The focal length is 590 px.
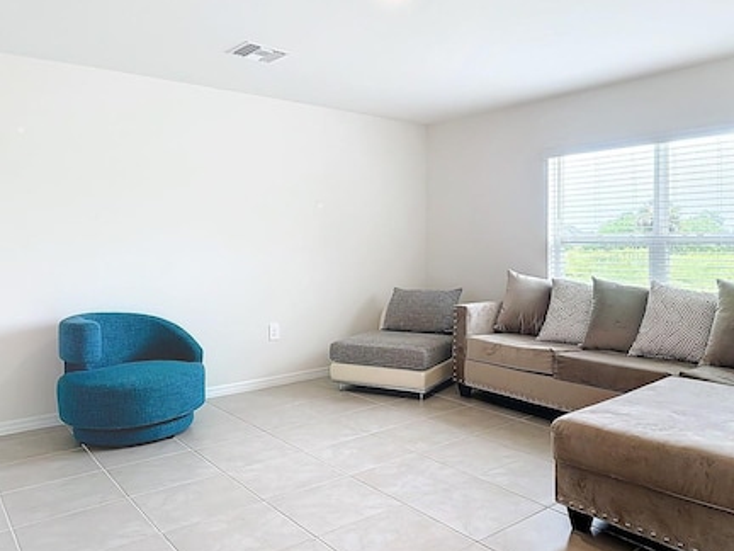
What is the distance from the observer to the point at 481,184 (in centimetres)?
527

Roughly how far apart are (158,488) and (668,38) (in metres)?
3.63

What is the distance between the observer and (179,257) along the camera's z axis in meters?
4.57

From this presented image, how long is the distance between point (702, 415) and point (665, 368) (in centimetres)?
95

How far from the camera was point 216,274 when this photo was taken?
4.74 metres

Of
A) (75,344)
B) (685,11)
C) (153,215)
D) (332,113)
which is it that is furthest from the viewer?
(332,113)

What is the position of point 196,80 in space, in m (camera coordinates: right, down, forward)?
(-1.24, -1.44, 4.41)

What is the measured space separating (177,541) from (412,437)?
1.52 meters

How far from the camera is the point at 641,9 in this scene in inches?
108

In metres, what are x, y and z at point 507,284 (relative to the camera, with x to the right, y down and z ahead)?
(1.15, 0.07, 4.71)

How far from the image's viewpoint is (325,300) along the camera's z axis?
210 inches

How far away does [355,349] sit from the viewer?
15.3 feet

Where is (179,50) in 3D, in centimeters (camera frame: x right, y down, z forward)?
(-114, -139, 369)

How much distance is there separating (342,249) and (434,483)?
9.19 feet

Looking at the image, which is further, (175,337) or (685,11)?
(175,337)

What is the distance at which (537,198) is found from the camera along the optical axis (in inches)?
188

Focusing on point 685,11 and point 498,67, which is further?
point 498,67

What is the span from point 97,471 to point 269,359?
1.84m

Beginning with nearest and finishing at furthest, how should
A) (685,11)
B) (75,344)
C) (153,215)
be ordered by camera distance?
(685,11) < (75,344) < (153,215)

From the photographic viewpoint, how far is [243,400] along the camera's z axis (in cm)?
466

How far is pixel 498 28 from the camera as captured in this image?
3.08 m

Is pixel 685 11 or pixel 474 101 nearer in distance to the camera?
pixel 685 11

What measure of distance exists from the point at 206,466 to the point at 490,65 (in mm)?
2955
